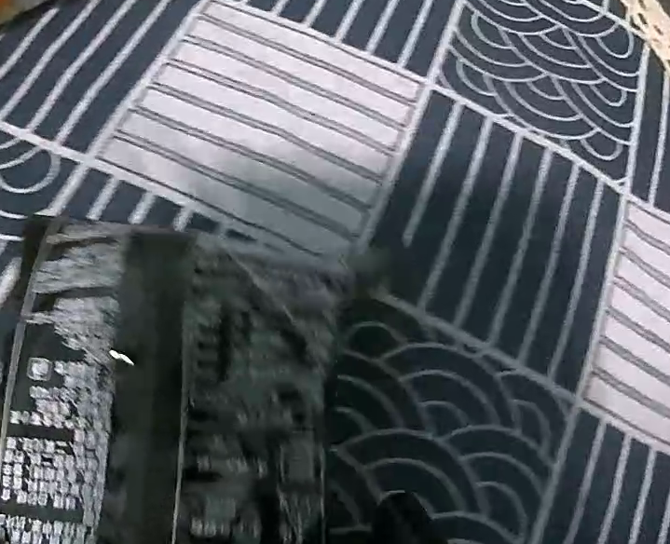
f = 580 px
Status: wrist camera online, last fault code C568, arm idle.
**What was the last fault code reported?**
The last fault code was C568.

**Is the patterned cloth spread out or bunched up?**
The patterned cloth is spread out flat.

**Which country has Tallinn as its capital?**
Tallinn is the capital of Estonia.

**Between the surface at (560, 387) and the surface at (264, 400), which is nearer the lens?**
the surface at (264, 400)

**what is distance of the patterned tablecloth seen at (484, 56) to the camera**
18.2 centimetres

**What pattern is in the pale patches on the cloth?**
Parallel stripes

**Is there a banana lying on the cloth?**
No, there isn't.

